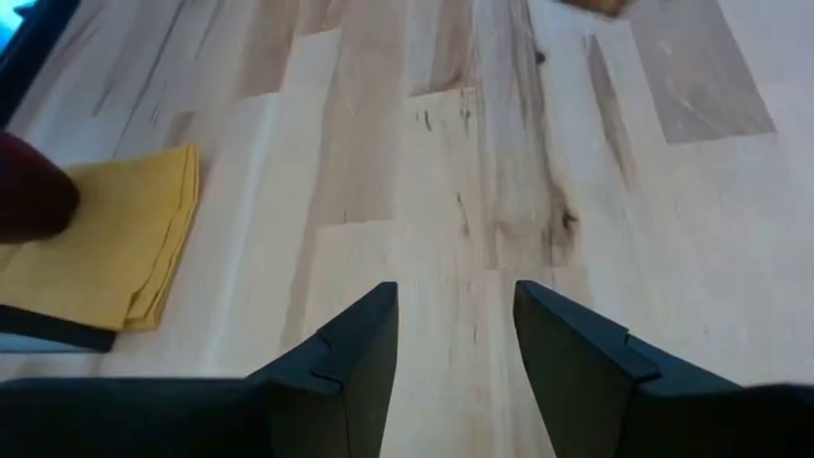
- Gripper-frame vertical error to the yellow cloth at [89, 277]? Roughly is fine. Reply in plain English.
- Move the gripper 0.05 m down.
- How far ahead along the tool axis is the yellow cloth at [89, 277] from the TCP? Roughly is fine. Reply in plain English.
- Around 0.12 m to go.
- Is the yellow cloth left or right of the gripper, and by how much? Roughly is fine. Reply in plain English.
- It's 0.20 m left.
